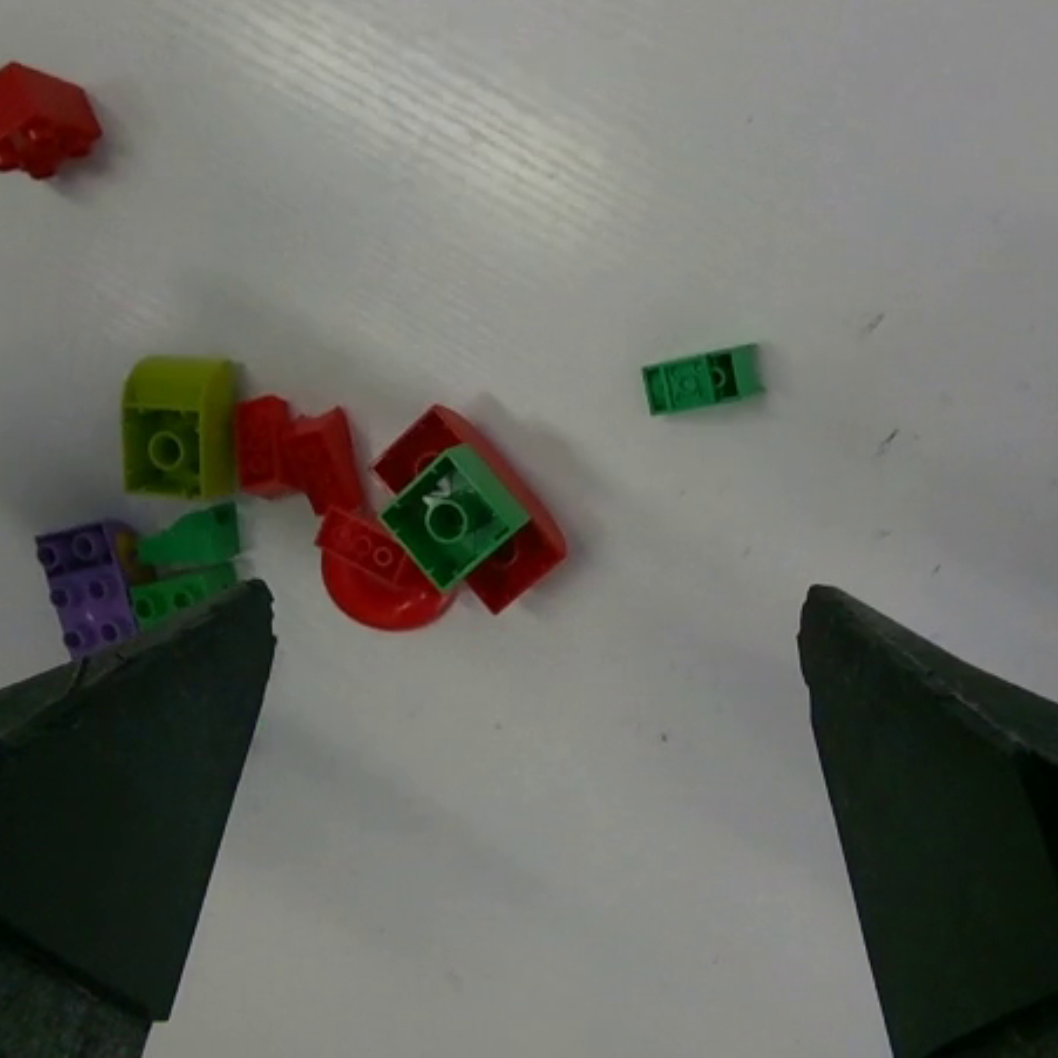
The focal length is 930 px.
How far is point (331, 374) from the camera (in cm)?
32.0
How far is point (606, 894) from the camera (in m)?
0.328
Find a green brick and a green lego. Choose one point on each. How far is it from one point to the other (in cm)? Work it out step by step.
Green brick: at (721, 376), depth: about 27.8 cm
Green lego: at (456, 512), depth: about 28.6 cm
Difference across the image: about 9.1 cm
Depth difference = 28.6 - 27.8 = 0.8 cm
Total distance = sqrt(difference across the image^2 + depth difference^2) = sqrt(9.1^2 + 0.8^2) = 9.1 cm
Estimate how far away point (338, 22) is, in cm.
30.1
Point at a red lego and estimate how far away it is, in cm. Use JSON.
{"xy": [26, 120], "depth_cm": 29.5}
